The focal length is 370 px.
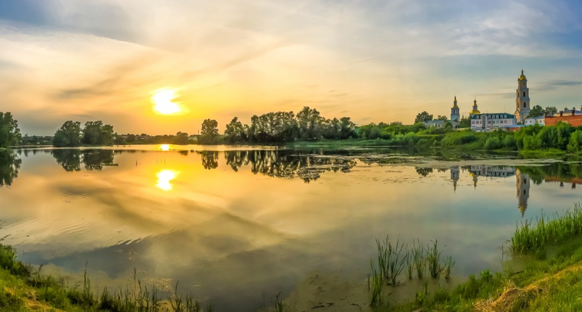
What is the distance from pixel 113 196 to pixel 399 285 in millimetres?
17210

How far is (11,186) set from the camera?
24.3m

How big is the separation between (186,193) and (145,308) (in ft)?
48.7

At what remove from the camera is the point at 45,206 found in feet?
56.4

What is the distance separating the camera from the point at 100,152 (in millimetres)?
73312

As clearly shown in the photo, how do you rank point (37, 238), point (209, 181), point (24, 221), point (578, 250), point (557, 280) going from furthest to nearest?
1. point (209, 181)
2. point (24, 221)
3. point (37, 238)
4. point (578, 250)
5. point (557, 280)

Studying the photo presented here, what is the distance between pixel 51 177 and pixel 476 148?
6568 cm

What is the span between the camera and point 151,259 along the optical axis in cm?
996

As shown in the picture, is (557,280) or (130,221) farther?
(130,221)

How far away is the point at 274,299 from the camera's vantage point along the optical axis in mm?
7543

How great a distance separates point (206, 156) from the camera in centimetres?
5678

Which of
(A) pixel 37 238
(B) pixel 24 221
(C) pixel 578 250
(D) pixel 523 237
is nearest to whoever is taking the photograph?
(C) pixel 578 250

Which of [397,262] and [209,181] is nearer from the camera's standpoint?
[397,262]

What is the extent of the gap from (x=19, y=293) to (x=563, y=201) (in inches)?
820

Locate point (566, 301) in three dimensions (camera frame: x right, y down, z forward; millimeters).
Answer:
(3838, 2029, 5121)

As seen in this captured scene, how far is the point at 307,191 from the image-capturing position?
2100 cm

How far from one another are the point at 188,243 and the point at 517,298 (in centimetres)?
884

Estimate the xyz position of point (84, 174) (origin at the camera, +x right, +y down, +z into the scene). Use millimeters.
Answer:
(-17619, 1615, 31359)

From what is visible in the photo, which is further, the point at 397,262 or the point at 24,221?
the point at 24,221

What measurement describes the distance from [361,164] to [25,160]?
45.1 meters

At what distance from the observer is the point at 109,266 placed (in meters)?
9.42

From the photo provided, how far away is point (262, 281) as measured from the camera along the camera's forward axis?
27.6 ft

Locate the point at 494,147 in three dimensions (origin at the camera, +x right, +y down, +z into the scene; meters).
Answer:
(34.66, -1.40, 62.56)
